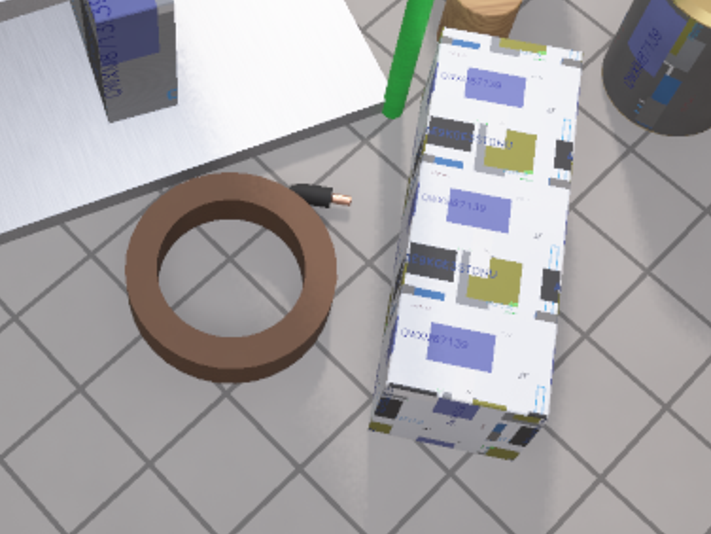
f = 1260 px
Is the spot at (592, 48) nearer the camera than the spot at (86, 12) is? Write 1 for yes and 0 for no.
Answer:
0
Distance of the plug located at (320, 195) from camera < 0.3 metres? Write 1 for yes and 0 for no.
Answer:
0
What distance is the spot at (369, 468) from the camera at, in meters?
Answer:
Roughly 0.633 metres
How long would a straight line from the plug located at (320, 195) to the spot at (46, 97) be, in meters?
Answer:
Roughly 0.161 metres
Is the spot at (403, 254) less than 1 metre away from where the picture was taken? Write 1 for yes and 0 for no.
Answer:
1
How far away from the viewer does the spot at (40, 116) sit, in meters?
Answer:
Roughly 0.675 metres
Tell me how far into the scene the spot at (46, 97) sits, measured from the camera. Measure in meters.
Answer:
Roughly 0.680 metres
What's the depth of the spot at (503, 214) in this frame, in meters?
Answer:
Roughly 0.614 metres
